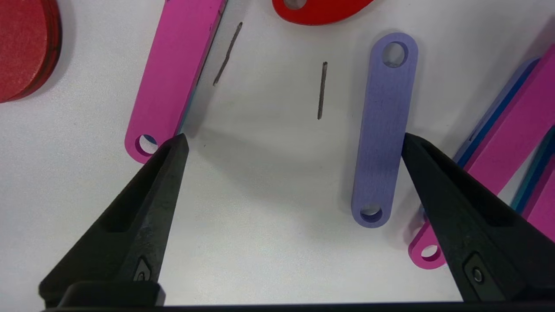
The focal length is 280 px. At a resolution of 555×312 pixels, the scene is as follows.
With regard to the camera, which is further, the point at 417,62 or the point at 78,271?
the point at 417,62

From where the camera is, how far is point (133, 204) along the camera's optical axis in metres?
0.084

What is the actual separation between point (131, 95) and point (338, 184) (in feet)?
0.345

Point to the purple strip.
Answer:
[383, 129]

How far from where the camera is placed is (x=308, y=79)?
4.84 inches

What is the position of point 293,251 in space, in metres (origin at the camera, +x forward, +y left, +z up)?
(0.149, -0.010, -0.052)

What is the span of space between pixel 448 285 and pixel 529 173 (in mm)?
72

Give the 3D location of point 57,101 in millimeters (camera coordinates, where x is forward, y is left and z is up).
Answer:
(126, 99, 24)

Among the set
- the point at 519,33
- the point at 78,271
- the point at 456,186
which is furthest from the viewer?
the point at 519,33

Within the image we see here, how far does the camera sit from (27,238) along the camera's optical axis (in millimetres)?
147

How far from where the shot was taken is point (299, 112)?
0.127 meters

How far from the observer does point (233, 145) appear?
0.433 ft

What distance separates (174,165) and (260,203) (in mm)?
51

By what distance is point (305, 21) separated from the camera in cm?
11.0

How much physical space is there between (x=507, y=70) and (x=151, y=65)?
0.498 ft

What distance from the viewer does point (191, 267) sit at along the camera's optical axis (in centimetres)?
15.2

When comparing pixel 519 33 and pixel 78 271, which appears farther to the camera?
pixel 519 33

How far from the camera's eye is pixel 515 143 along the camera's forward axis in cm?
11.9
